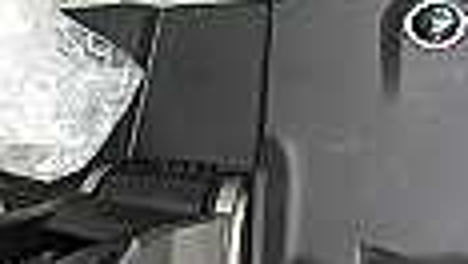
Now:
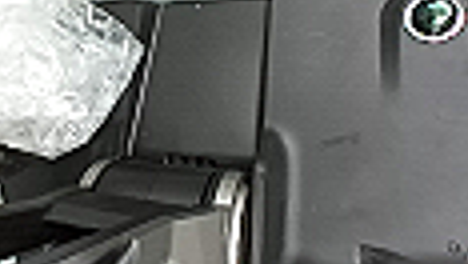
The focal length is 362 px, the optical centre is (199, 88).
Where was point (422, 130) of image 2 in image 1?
[437, 217]
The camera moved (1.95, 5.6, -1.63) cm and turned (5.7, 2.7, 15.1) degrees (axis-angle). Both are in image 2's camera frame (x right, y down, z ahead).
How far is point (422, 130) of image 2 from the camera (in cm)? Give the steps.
Match in image 1: (437, 217)
Lens distortion: small
Without the rotation = (437, 217) rotated by (-5.7, -2.7, -15.1) degrees = (450, 188)
Parallax in y = 188 - 130 = 58 px
Pixels from centre = 188 - 88 = 100 px
Depth = (focal length · move down - pixels from centre · move ahead) / parallax = (362 · 5.6 - 100 · (-1.63)) / 58 = (2027.2 - (-163)) / 58 = 2190.2 / 58 = 37.8 cm
